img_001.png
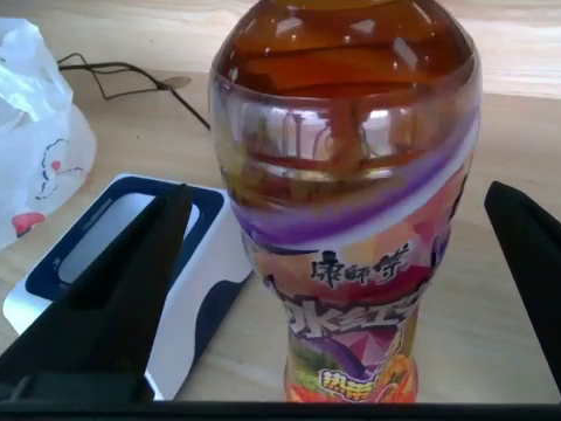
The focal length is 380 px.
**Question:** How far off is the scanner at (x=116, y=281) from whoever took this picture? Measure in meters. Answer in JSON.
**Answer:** {"value_m": 0.085}

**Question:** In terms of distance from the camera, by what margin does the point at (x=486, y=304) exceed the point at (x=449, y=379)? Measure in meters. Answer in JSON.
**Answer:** {"value_m": 0.030}

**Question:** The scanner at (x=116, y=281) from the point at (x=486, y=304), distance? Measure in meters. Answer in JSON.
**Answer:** {"value_m": 0.216}

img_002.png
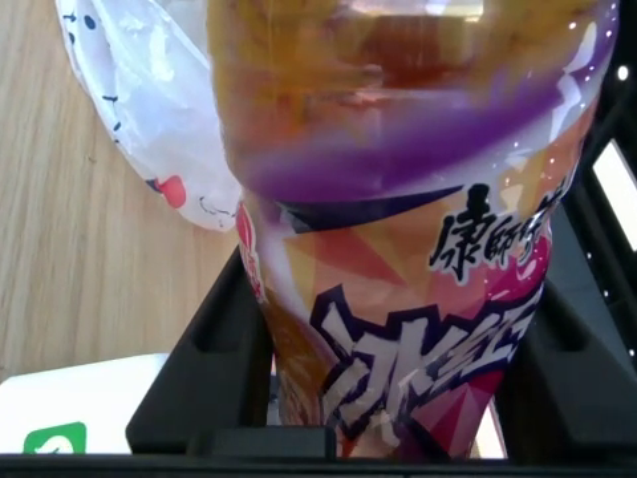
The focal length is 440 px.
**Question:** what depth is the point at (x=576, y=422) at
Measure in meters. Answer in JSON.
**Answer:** {"value_m": 0.063}

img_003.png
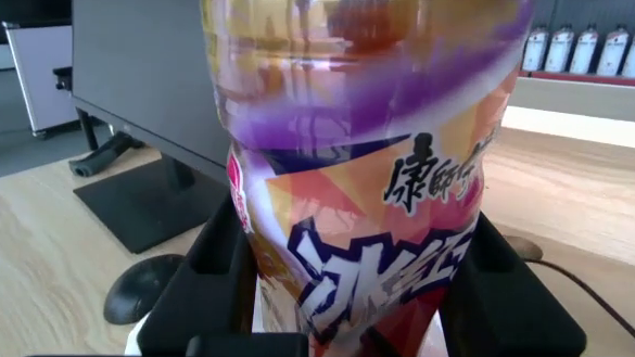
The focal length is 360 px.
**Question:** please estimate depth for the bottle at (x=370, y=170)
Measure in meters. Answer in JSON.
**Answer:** {"value_m": 0.062}

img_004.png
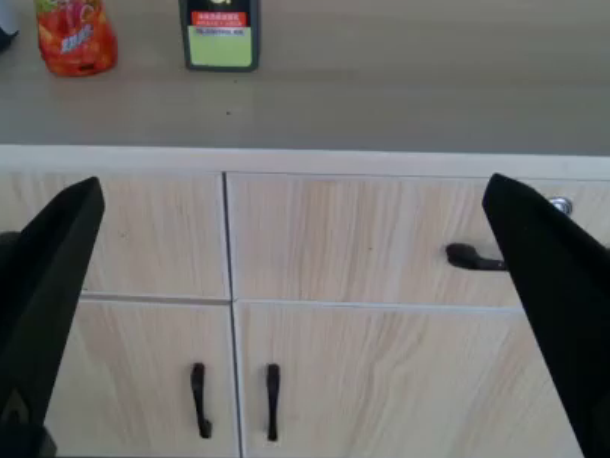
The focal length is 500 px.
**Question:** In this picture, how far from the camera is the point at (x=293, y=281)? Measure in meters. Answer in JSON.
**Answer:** {"value_m": 0.418}

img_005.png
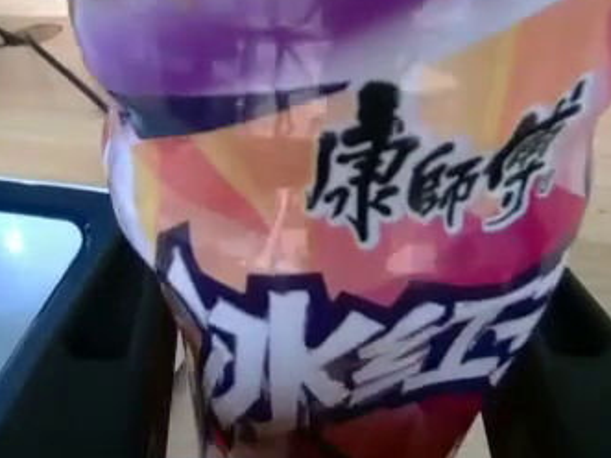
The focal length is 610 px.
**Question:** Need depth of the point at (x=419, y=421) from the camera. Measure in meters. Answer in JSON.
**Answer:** {"value_m": 0.081}

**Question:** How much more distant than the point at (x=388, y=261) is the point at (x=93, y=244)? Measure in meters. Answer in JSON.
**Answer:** {"value_m": 0.098}

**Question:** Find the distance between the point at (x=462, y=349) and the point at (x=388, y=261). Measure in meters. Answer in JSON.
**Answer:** {"value_m": 0.019}

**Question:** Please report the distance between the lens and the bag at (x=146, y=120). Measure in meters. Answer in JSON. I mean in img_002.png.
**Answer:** {"value_m": 0.199}

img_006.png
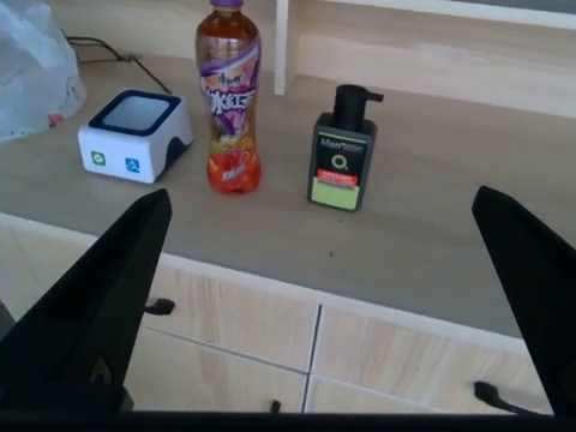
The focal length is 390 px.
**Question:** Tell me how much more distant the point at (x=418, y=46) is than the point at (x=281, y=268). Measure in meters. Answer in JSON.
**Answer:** {"value_m": 0.279}

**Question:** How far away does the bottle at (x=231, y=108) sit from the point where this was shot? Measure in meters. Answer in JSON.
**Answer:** {"value_m": 0.386}

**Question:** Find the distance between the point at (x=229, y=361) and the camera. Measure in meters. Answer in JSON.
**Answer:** {"value_m": 0.501}

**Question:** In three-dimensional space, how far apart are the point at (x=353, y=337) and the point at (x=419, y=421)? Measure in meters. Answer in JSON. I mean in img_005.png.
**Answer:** {"value_m": 0.020}

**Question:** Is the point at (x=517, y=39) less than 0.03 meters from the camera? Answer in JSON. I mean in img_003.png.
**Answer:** {"value": false}

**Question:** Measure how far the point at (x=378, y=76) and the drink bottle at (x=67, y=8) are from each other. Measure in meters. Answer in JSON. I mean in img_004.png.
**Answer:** {"value_m": 0.252}

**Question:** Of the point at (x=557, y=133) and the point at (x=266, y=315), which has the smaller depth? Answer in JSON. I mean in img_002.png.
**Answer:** {"value": "point at (x=557, y=133)"}

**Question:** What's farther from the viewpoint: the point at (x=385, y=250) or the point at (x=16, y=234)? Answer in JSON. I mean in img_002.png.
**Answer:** {"value": "point at (x=16, y=234)"}

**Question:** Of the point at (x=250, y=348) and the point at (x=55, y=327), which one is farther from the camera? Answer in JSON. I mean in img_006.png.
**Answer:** {"value": "point at (x=250, y=348)"}

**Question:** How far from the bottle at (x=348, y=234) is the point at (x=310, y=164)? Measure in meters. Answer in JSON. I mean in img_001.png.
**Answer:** {"value_m": 0.017}

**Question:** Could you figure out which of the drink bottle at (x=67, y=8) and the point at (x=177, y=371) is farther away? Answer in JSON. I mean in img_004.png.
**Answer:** {"value": "point at (x=177, y=371)"}

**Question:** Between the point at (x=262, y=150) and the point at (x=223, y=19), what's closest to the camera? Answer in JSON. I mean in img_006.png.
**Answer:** {"value": "point at (x=223, y=19)"}

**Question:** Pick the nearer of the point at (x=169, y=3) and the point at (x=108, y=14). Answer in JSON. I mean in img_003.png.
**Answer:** {"value": "point at (x=169, y=3)"}

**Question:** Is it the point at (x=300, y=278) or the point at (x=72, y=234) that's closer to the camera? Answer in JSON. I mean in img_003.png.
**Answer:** {"value": "point at (x=300, y=278)"}

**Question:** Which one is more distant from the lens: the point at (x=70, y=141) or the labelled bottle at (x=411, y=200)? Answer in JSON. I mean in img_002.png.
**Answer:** {"value": "point at (x=70, y=141)"}

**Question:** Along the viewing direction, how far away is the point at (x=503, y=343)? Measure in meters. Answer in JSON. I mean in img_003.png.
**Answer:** {"value_m": 0.063}

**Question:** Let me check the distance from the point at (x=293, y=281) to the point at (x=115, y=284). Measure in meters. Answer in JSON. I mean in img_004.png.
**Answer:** {"value_m": 0.151}

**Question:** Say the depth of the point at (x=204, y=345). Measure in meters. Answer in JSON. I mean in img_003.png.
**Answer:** {"value_m": 0.060}

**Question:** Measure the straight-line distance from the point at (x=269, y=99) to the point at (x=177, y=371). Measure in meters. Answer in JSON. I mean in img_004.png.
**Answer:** {"value_m": 0.297}

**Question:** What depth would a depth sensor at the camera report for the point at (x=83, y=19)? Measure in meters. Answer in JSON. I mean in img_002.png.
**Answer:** {"value_m": 0.184}

